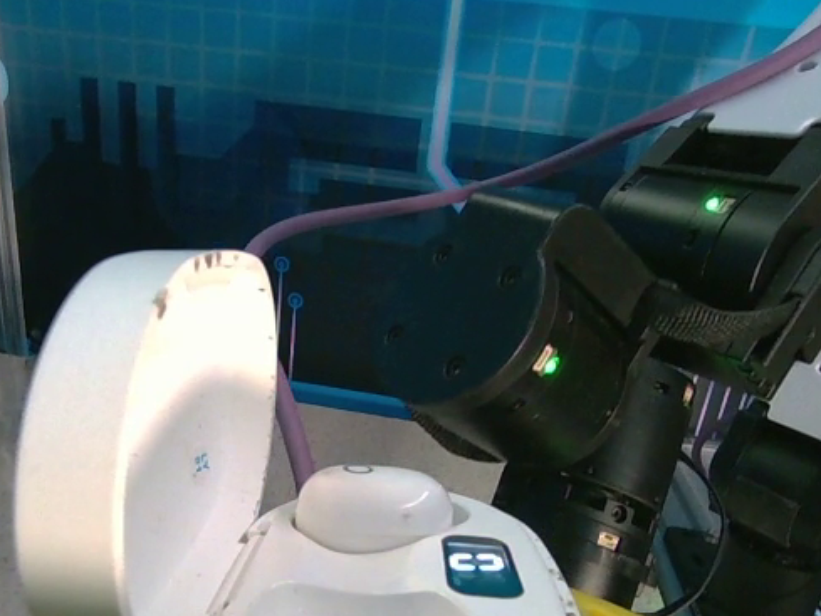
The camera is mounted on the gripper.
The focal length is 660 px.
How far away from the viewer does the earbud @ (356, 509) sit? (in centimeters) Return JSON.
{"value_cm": 7.9}
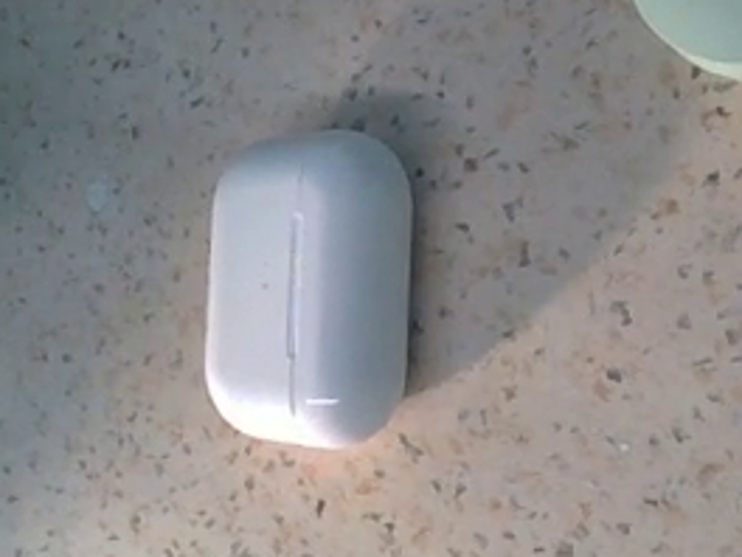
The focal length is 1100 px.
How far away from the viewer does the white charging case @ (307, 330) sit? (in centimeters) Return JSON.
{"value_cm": 19.9}
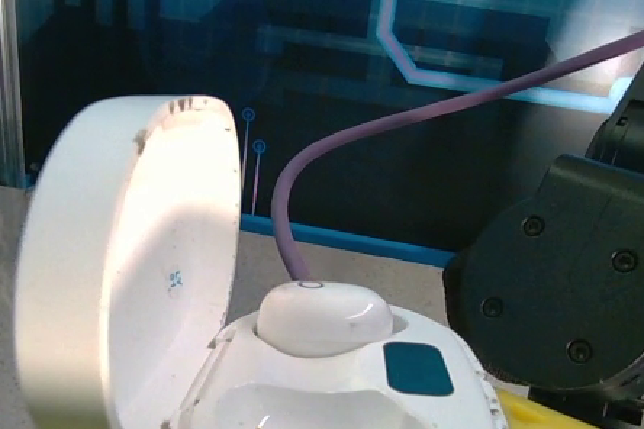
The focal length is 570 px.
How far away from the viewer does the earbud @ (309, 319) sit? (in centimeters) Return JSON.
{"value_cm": 8.0}
